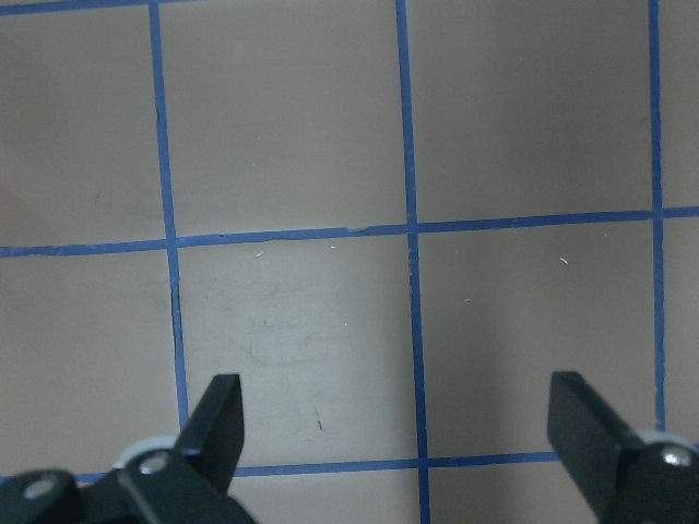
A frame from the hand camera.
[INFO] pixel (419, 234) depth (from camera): 50.0 cm
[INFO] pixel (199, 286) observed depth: 50.7 cm
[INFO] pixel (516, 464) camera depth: 51.2 cm
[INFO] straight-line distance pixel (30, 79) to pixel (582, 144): 54.3 cm
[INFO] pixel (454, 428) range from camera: 51.1 cm
